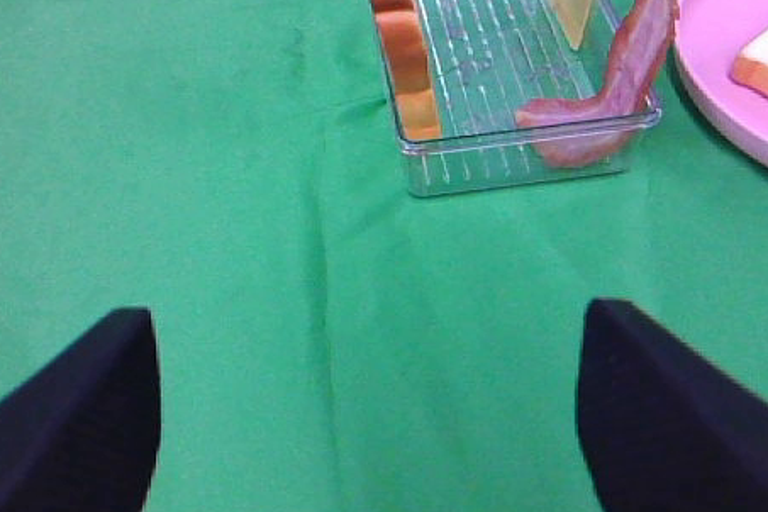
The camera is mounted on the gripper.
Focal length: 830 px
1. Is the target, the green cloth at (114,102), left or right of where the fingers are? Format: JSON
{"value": "left"}
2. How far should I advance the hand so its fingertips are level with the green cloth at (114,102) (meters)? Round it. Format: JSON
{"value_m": 0.38}
